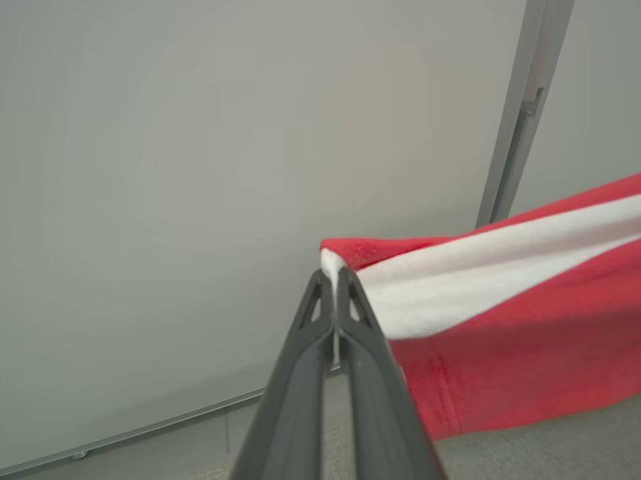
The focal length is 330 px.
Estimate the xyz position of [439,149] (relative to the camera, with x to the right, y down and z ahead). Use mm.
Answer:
(119, -91, 324)

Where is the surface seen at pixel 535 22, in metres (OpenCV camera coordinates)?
(0.193, -0.197, 0.274)

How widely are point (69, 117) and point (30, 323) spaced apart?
0.22 m

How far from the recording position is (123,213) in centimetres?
27.5

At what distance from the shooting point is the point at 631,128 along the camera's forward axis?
0.38m

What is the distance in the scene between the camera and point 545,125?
0.35 m

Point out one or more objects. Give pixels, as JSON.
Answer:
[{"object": "red garment", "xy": [582, 292]}]

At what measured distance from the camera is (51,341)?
0.34 metres

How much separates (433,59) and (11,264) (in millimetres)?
398

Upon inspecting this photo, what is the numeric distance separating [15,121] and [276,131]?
0.577 feet

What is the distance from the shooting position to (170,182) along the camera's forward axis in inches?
10.60

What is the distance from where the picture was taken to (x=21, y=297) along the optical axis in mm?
303

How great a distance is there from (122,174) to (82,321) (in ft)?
0.56

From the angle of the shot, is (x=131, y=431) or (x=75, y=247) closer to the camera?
(x=75, y=247)

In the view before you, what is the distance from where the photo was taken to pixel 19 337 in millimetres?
332

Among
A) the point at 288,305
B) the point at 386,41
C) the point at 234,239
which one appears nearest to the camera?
the point at 386,41

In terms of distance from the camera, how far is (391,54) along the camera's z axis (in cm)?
25.8

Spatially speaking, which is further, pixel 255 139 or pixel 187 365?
pixel 187 365
